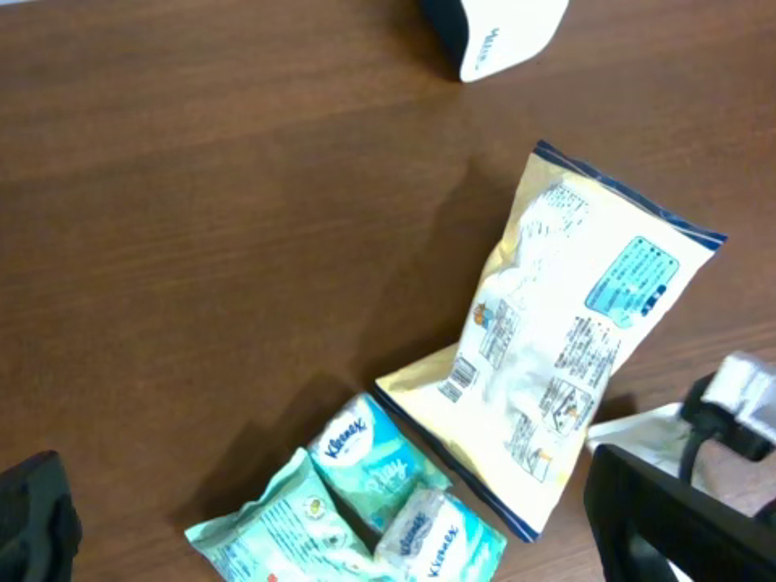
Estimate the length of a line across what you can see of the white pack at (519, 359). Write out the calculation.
Actual size ≈ 20.5 cm
Edge pixels: (454, 464), (628, 188)
Apparent size = √((628 − 454)² + (464 − 188)²) = 326 px
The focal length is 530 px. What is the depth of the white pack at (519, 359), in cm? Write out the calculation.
Depth = focal length × actual size ÷ apparent size = 530 × 20.5 ÷ 326 = 33.3 cm
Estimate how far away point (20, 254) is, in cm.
35.3
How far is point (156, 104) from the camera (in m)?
0.391
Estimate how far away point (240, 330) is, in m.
0.352
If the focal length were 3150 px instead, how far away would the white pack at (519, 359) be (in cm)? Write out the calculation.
Depth = focal length × actual size ÷ apparent size = 3150 × 20.5 ÷ 326 = 198.1 cm
